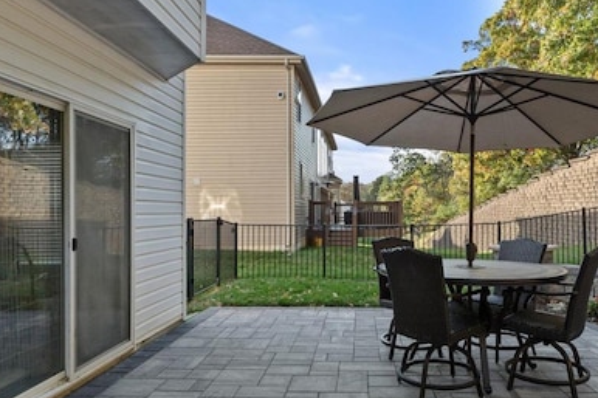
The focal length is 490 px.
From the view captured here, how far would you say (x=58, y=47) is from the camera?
353 centimetres

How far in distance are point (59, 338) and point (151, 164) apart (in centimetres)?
190

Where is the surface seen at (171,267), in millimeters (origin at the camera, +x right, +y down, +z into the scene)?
(-1323, 732, 5390)

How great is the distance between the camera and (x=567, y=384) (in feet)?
10.3

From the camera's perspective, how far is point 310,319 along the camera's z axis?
18.2 ft

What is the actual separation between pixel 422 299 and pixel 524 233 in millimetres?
9224

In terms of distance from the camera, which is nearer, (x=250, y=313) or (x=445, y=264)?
(x=445, y=264)

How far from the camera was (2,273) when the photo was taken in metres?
3.03

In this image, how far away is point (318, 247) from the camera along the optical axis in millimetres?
14008

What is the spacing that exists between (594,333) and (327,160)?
2180 centimetres

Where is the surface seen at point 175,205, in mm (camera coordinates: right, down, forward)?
(-1298, 76, 5508)

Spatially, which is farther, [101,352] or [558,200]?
[558,200]

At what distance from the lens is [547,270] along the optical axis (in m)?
3.37

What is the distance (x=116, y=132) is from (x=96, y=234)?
0.92 m

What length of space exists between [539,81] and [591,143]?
1534 centimetres

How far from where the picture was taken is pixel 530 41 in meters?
13.6

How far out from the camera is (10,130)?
315cm

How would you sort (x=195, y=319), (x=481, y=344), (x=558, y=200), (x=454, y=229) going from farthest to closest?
(x=454, y=229), (x=558, y=200), (x=195, y=319), (x=481, y=344)

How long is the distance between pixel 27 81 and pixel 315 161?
1438 cm

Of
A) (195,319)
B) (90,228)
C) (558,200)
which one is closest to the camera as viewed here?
(90,228)

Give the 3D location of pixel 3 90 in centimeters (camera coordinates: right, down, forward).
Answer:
(-167, -62, 310)

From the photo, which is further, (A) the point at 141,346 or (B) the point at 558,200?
(B) the point at 558,200

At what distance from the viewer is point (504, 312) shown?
3.42m
